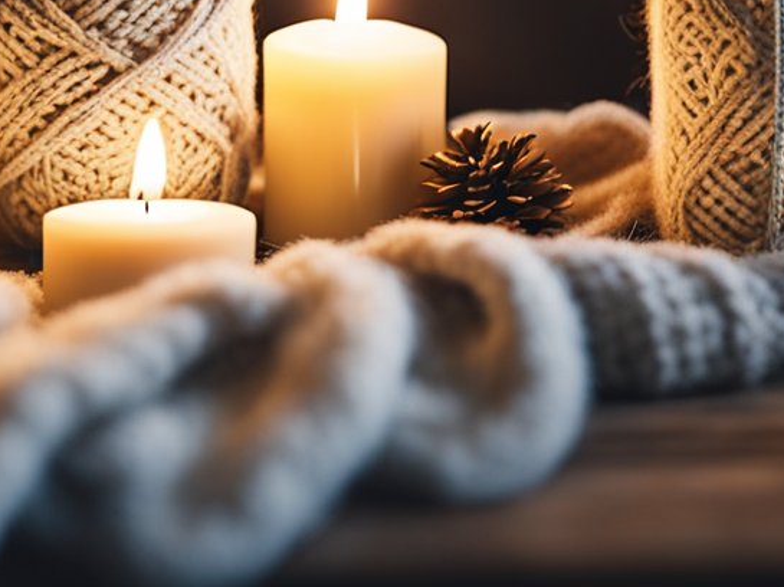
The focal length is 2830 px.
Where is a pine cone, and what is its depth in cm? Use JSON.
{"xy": [495, 183], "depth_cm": 88.4}
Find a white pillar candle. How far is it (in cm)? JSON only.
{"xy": [348, 117], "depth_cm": 89.5}
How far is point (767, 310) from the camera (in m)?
0.799
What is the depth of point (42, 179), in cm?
88.9
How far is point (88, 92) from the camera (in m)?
0.878
